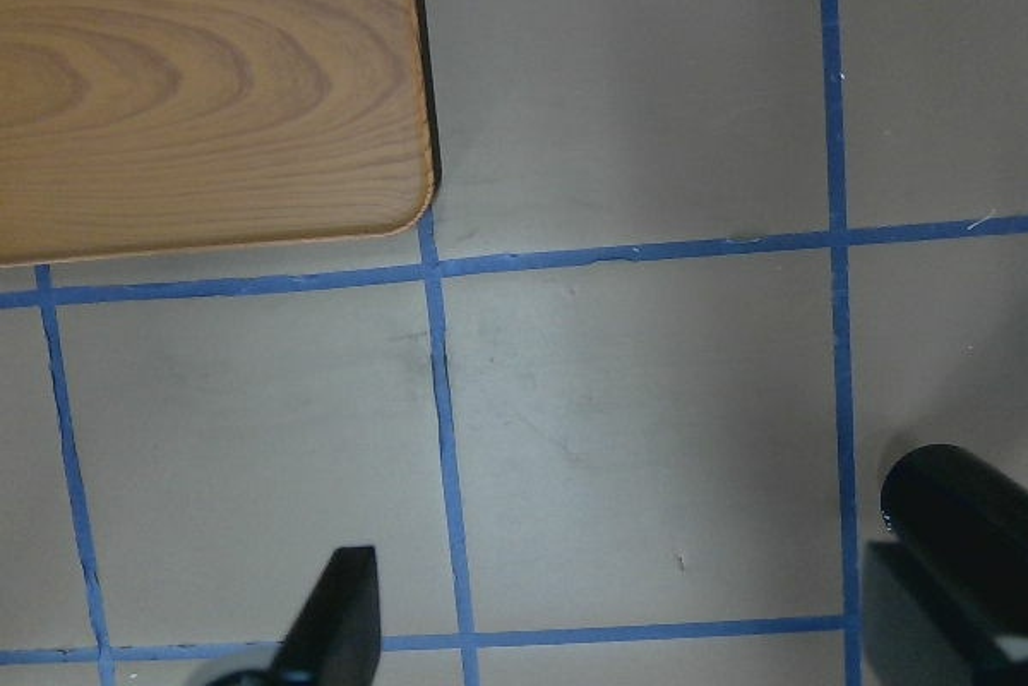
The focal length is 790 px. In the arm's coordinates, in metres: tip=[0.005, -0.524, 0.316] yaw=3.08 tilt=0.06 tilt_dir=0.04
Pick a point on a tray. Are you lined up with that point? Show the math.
Tray: pixel (191, 54)
Going straight down, the gripper lands at: (604, 314)
Gap right in the picture ≈ -0.242 m
Gap up in the picture ≈ 0.156 m
Picture right, in the arm's axes = (cos(yaw), sin(yaw)) = (cos(3.08), sin(3.08)) = (-0.998, 0.062)
Picture up, in the arm's axes = (-sin(yaw), cos(yaw)) = (-0.062, -0.998)
Move = gap right * picture right + gap up * picture up = -0.242 * (-0.998, 0.062) + 0.156 * (-0.062, -0.998) = (0.232, -0.171) m
New position = tip + move = (0.005, -0.524) + (0.232, -0.171) = (0.237, -0.695) m
Length of the move = sqrt(0.232^2 + (-0.171)^2) = 0.288 m
Lined up (within 0.02 m)? 0.288 >= 0.02, so no
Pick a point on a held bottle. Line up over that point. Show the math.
Held bottle: pixel (1011, 551)
Going straight down, the gripper lands at: (604, 314)
Gap right in the picture ≈ 0.172 m
Gap up in the picture ≈ -0.081 m
Picture right, in the arm's axes = (cos(yaw), sin(yaw)) = (cos(3.08), sin(3.08)) = (-0.998, 0.062)
Picture up, in the arm's axes = (-sin(yaw), cos(yaw)) = (-0.062, -0.998)
Move = gap right * picture right + gap up * picture up = 0.172 * (-0.998, 0.062) + (-0.081) * (-0.062, -0.998) = (-0.167, 0.092) m
New position = tip + move = (0.005, -0.524) + (-0.167, 0.092) = (-0.162, -0.432) m
Length of the move = sqrt((-0.167)^2 + 0.092^2) = 0.191 m
Lined up to begin with (within 0.02 m)? 0.191 >= 0.02, so no
